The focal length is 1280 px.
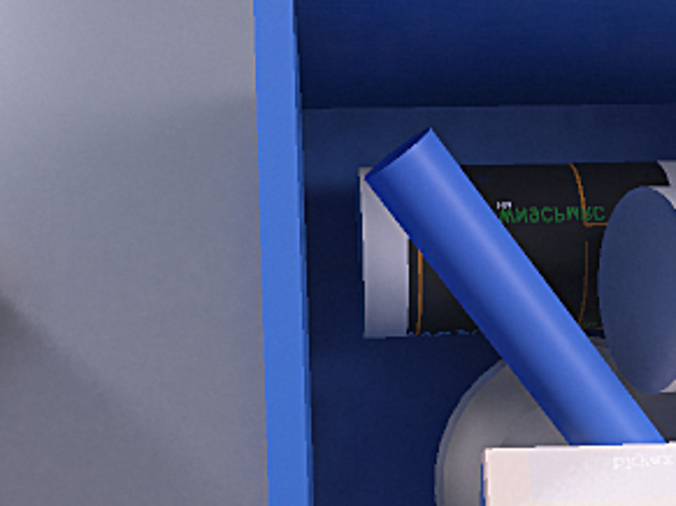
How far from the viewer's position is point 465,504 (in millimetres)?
471

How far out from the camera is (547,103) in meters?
0.494

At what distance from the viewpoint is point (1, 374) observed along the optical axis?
491 millimetres

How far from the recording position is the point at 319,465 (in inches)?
19.17
